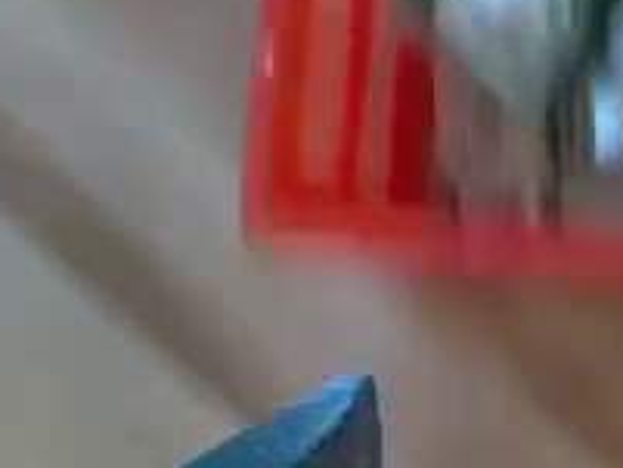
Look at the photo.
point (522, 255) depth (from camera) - 0.166 m.
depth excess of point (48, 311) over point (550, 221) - 0.043 m.
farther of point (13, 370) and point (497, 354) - Point (13, 370).
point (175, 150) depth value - 0.247 m.
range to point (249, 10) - 0.245 m.
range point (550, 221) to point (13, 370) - 0.128 m.
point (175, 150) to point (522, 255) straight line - 0.106 m.
